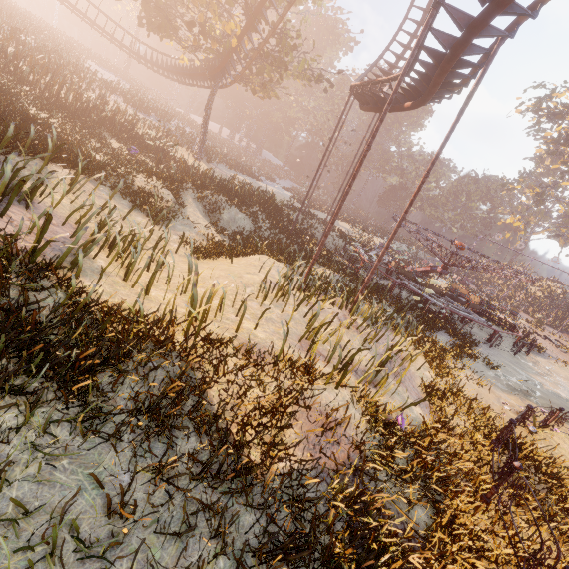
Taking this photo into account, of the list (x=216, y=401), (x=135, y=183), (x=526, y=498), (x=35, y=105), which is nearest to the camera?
(x=216, y=401)

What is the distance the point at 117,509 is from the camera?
10.4 ft

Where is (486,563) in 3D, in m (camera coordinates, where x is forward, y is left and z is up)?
(5.43, -3.45, -4.78)

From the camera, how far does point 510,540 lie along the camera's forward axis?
543 centimetres

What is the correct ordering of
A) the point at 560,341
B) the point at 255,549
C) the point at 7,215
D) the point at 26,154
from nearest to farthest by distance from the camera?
the point at 255,549 → the point at 7,215 → the point at 26,154 → the point at 560,341

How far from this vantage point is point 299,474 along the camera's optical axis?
4.18 metres

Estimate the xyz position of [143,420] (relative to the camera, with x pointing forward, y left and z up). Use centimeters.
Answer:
(434, 194, -187)

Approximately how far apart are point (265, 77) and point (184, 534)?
38.1m

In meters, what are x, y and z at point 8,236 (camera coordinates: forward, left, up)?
(5.55, 4.82, 0.84)

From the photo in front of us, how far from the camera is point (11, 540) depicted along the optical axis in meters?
2.54

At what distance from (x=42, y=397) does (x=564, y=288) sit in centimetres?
5625

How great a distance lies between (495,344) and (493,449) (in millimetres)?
11351

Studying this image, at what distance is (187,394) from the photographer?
470cm

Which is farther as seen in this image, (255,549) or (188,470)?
(188,470)

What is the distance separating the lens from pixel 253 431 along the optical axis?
477cm

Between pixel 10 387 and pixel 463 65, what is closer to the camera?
pixel 10 387

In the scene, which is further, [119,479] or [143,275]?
[143,275]

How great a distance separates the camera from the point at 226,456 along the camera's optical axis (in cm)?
395

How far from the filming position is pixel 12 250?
5.03 m

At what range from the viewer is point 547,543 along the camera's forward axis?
5961 millimetres

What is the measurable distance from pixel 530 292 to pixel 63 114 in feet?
164

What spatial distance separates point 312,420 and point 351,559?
1.96 meters

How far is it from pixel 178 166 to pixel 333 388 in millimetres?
19028
